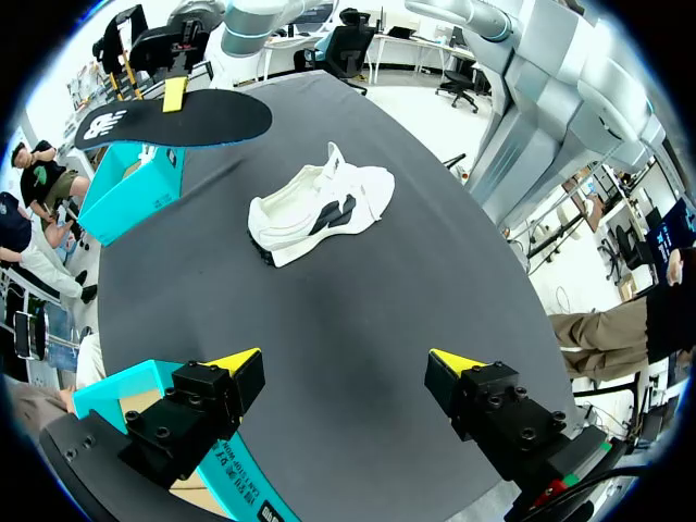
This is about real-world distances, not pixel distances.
How far from pixel x=300, y=357 is pixel x=360, y=120? A rough figure will do. Say it as you would aloud. Answer: Sixty-five centimetres
Tell me how far into the scene pixel x=300, y=357 sits, measured from the camera. A rough figure will do. Say it as you would aloud. Answer: Thirty-three centimetres
does pixel x=360, y=120 exceed 110 centimetres in distance from the camera
Reply YES or NO. Answer: NO
Need depth of pixel x=355, y=339 from the camera. A rough figure will do. Say it as you would aloud. Answer: Thirty-four centimetres
Compare pixel x=369, y=82 with pixel x=374, y=222: which one is closer to the camera? Answer: Pixel x=374, y=222
Let me check the distance from pixel x=355, y=339 to pixel x=374, y=222. A rough figure will do. Say it as you would aloud. Answer: Twenty-two centimetres
how far away is pixel x=369, y=82 from pixel x=202, y=99
A rough figure will do. Say it as you would aloud. Answer: Three hundred fourteen centimetres
Depth to pixel x=202, y=99, please. A rough figure will do. Say it as you would aloud. Answer: Seventeen centimetres
